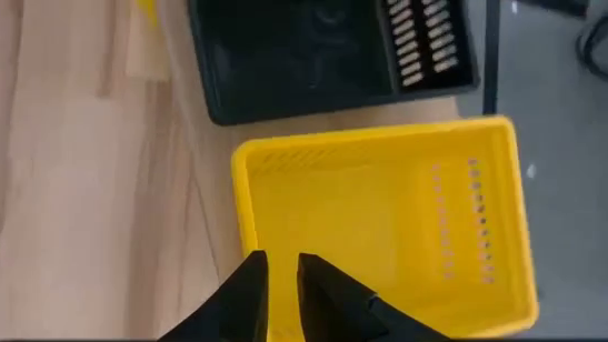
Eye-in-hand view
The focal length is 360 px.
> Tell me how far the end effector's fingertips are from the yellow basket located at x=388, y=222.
142 millimeters
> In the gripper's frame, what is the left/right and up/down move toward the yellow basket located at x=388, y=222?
right: 75 millimeters, down: 37 millimeters
